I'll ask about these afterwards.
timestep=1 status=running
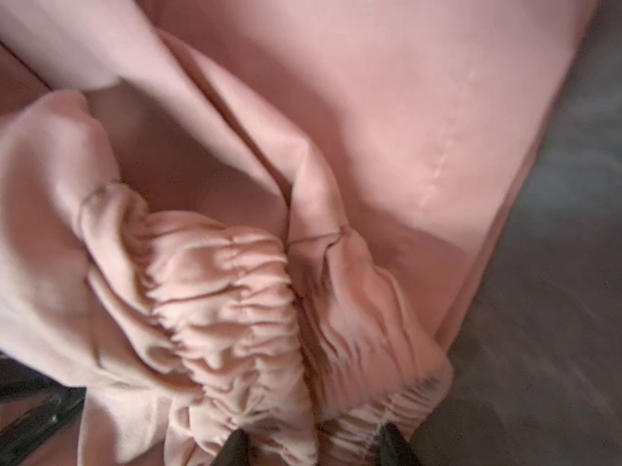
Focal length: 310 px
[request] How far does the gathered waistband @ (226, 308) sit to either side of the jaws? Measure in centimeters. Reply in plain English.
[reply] 2.0 centimeters to the left.
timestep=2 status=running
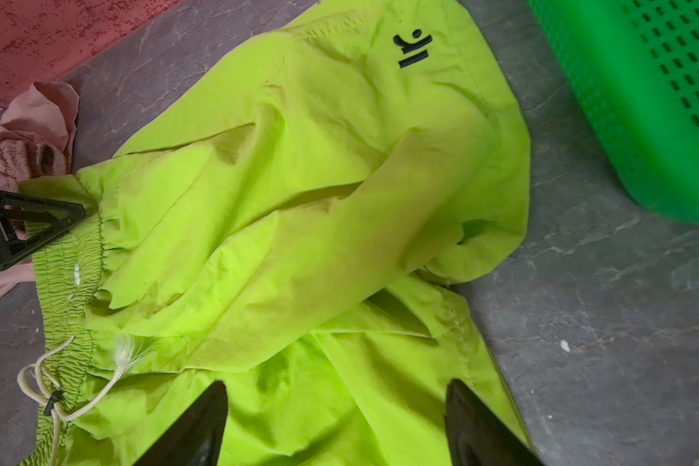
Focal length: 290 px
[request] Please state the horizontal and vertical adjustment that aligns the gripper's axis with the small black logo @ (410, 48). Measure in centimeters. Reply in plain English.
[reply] Correction is 6.6 centimeters to the right and 11.2 centimeters up.
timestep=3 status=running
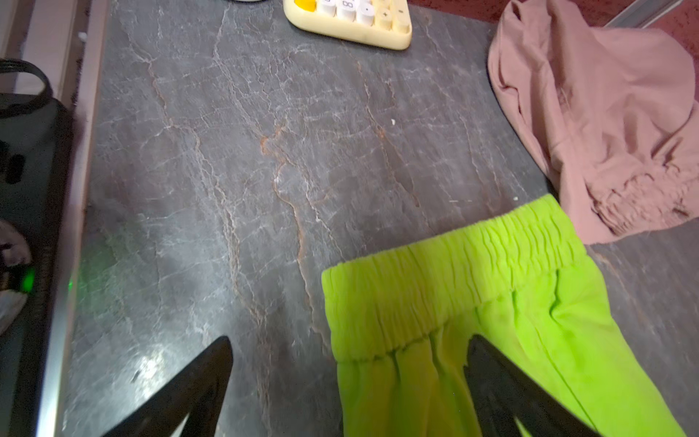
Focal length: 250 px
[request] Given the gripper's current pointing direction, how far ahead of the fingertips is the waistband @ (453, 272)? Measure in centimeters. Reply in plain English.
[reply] About 5.8 centimeters along the axis.
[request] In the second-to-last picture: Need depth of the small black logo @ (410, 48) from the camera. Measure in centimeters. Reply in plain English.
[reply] Its depth is about 23.0 centimeters.
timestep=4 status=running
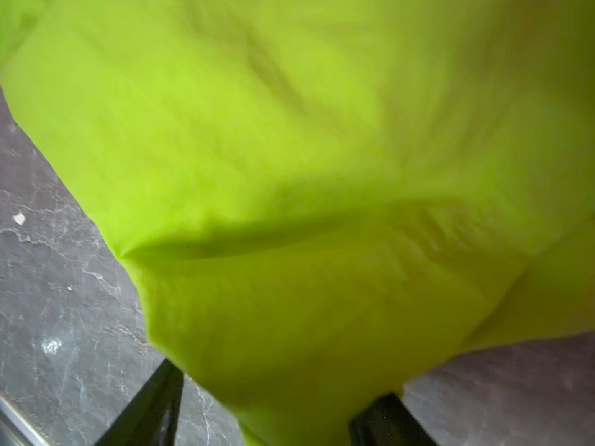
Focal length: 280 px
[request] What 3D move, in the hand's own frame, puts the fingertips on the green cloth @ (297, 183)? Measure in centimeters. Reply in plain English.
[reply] 1.5 centimeters to the right, 4.8 centimeters up and 3.7 centimeters forward in the gripper frame.
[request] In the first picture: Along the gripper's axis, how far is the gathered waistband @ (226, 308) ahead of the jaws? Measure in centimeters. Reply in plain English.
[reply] 0.6 centimeters in the pointing direction.
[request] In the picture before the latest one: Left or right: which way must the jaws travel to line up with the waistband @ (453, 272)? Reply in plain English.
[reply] Looks like right.
